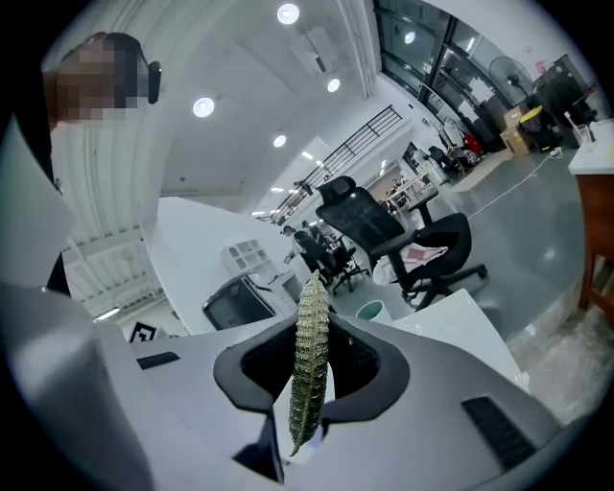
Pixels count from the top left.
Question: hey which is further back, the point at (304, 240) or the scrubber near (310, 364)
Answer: the point at (304, 240)

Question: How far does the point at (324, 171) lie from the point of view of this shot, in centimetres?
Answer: around 545.2 centimetres

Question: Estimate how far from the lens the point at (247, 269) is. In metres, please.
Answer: around 2.764 metres

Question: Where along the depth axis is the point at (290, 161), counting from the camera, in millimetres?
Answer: around 5760 millimetres

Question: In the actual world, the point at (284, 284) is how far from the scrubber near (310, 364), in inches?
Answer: around 118.5 inches

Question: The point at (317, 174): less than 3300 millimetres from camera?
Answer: no

